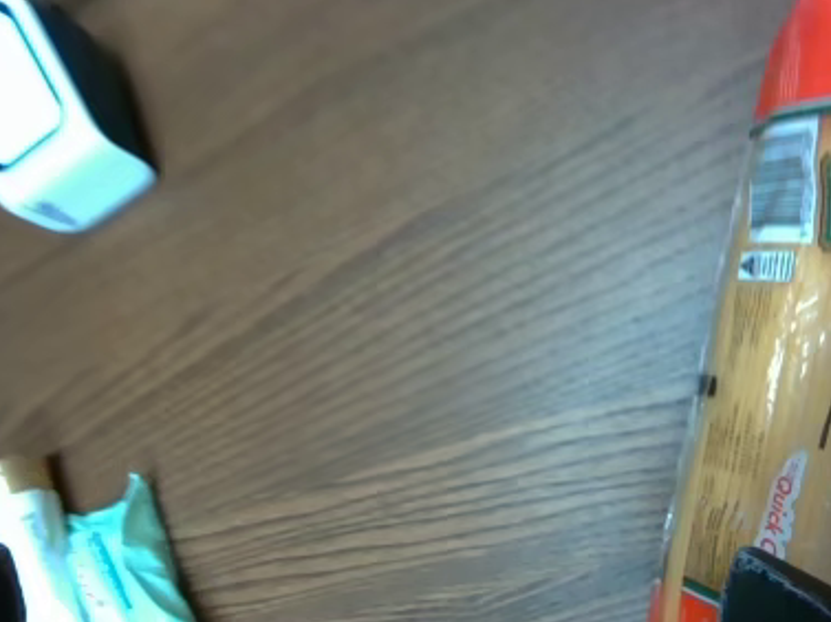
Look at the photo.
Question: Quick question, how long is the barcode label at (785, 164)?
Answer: close to 1.8 in

